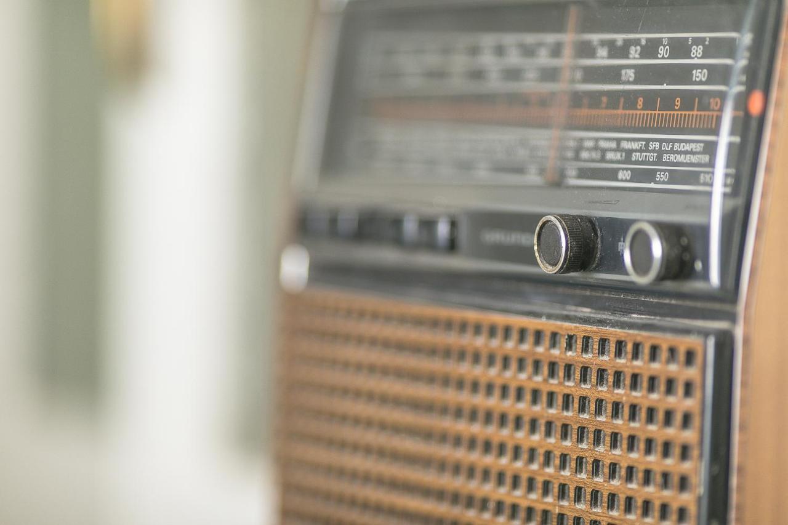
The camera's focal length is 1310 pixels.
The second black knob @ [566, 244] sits 41.1 cm from the camera.
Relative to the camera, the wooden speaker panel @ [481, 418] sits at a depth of 45.7 cm.
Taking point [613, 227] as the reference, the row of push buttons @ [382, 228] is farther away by 8.4 cm.
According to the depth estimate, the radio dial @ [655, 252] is 40.3 cm from the camera.
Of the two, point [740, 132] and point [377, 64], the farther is point [377, 64].
